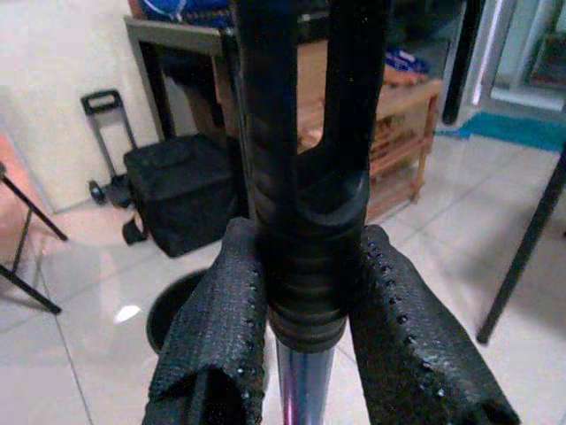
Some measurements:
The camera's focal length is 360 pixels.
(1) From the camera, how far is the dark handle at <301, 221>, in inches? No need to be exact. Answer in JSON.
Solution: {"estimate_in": 3}
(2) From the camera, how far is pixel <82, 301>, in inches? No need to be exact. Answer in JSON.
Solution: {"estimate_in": 43}
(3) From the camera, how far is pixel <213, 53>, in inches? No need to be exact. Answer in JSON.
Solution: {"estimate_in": 39}
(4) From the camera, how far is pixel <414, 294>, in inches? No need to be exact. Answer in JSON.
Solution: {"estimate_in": 3}
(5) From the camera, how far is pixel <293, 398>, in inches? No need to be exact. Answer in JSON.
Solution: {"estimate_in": 5}
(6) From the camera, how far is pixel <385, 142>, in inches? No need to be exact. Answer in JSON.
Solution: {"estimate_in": 48}
